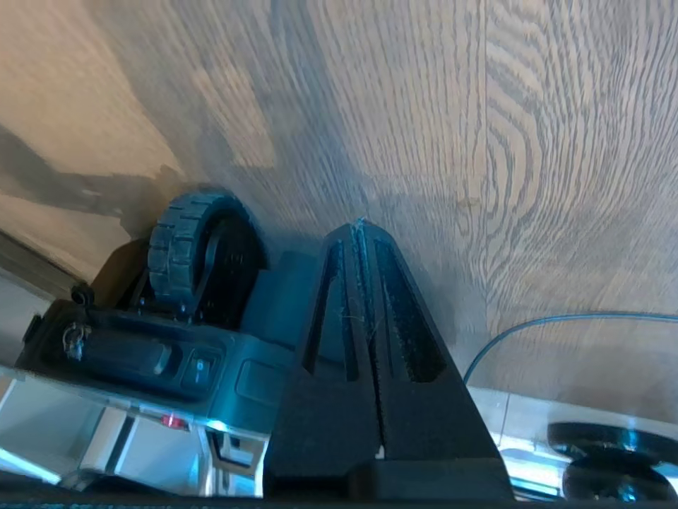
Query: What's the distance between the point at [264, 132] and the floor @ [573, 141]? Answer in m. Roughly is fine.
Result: 0.25
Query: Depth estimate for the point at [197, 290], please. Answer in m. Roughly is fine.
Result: 0.46
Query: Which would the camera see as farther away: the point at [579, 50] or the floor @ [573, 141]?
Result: floor @ [573, 141]
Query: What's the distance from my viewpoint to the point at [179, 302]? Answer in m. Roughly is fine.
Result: 0.46
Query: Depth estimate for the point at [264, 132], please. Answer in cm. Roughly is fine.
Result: 41
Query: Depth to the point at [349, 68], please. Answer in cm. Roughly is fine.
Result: 33
